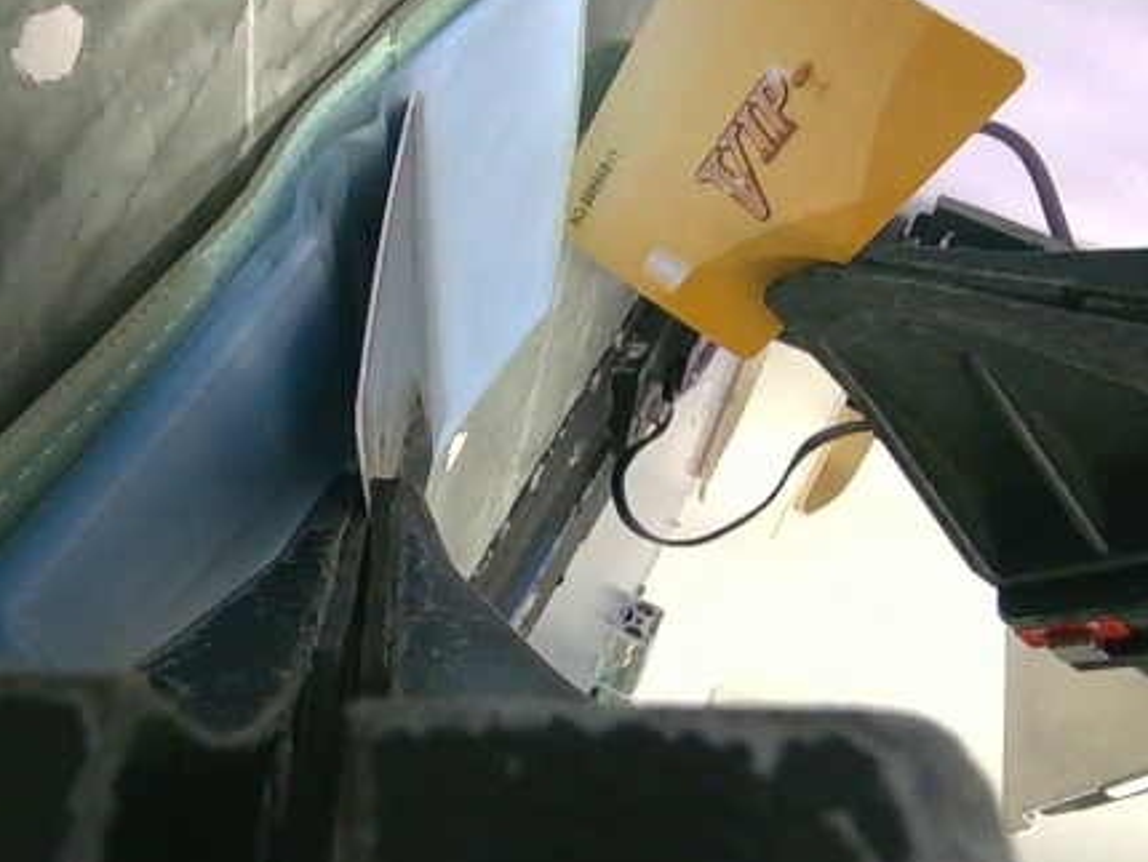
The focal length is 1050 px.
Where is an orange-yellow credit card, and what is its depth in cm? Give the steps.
Location: (788, 94)
Endpoints: (628, 57), (891, 216)
Span in the image = √((891 - 628)² + (216 - 57)²) = 307 px
Real span ≈ 5.3 cm
Distance = focal length × real span / span in the image = 1050 × 5.3 / 307 = 18.1 cm
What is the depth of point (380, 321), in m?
0.141
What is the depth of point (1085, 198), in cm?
64.5
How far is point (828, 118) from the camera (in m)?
0.169
